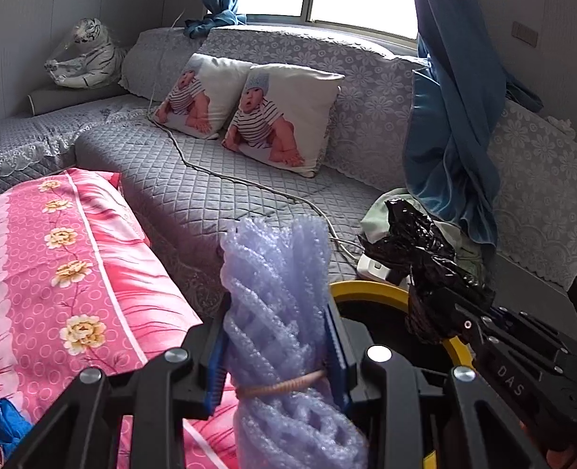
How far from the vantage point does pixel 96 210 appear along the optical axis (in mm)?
392

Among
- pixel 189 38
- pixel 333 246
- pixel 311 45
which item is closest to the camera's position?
pixel 333 246

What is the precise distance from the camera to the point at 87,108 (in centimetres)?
129.7

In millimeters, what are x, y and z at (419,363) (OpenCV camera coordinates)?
(191, 186, 362)

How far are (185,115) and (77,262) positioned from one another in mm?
943

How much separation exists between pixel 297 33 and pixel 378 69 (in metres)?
0.41

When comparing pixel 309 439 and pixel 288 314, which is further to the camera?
pixel 288 314

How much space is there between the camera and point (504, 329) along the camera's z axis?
0.488ft

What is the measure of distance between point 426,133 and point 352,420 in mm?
854

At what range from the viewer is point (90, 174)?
0.49m

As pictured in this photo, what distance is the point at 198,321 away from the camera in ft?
1.18

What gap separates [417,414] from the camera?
0.06 m

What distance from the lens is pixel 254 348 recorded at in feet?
0.29

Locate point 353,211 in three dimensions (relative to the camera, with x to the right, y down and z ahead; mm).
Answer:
(179, -64, 784)

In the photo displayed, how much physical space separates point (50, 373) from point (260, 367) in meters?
0.24

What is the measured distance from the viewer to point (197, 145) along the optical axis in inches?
38.84

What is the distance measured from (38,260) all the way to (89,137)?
0.94 m

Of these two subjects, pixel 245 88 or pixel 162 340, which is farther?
pixel 245 88

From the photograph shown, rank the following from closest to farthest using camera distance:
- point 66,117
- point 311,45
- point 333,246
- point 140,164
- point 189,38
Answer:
point 333,246, point 140,164, point 311,45, point 66,117, point 189,38

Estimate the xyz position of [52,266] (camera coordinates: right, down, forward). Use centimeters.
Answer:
(-28.4, 4.1, 26.3)

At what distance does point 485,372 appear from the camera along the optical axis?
113 millimetres

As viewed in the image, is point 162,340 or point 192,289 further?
point 192,289

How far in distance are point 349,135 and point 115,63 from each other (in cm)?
173.9
